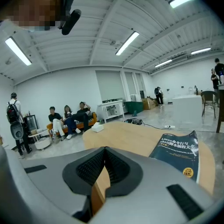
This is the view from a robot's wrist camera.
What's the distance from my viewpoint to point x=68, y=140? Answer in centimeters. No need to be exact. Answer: about 146 centimeters
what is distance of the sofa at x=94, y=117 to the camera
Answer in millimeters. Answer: about 2220 millimeters
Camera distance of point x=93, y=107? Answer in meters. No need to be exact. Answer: about 2.83 meters
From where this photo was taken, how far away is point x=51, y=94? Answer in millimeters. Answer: about 1982 millimeters
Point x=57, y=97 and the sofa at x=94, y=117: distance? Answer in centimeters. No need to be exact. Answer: about 176 centimeters
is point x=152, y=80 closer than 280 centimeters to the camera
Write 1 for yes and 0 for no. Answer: 0
